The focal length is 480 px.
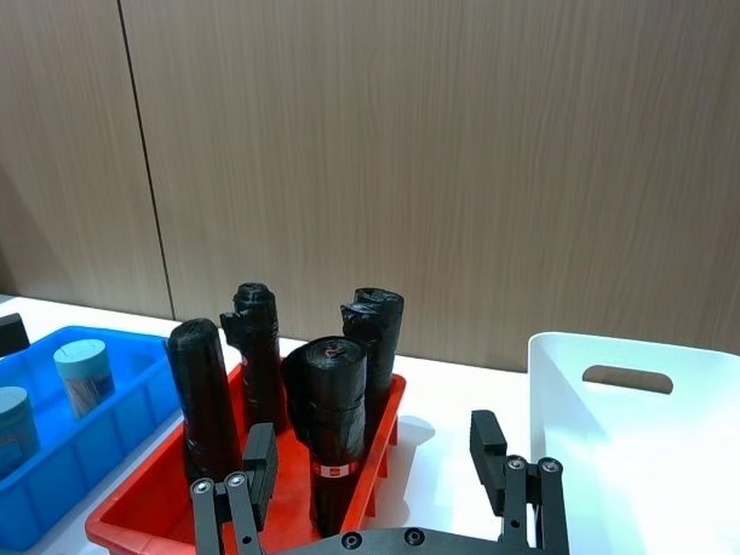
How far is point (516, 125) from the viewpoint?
0.517 metres

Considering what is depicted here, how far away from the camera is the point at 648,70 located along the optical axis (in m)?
0.465

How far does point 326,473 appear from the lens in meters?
0.350

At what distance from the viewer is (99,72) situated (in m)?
0.642

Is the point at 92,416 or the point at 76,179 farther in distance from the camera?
the point at 76,179

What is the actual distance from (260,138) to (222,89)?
79mm

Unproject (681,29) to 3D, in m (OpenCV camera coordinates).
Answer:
(0.290, -0.231, 0.447)

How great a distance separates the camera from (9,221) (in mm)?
785

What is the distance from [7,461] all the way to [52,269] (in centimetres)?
48.4

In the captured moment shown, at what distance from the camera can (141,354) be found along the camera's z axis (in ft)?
1.830

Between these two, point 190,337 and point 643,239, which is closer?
point 190,337

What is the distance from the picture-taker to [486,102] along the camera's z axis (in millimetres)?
518

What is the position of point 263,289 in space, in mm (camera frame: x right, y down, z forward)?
(-102, 11, 455)

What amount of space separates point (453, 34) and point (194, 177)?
385 mm

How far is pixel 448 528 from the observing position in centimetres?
39.4

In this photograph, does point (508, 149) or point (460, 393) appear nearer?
point (508, 149)

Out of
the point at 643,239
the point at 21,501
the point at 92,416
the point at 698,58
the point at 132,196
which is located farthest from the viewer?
the point at 132,196

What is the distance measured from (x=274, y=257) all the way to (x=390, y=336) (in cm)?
29.3

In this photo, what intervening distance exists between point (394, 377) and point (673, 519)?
0.870 ft

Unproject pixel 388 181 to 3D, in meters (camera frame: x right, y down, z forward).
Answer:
(0.022, -0.117, 0.581)

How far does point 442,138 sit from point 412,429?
32.6 cm

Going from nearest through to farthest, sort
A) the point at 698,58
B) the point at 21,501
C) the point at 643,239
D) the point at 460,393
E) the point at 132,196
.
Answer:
1. the point at 21,501
2. the point at 698,58
3. the point at 643,239
4. the point at 460,393
5. the point at 132,196

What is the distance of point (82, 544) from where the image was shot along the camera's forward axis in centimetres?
37.6
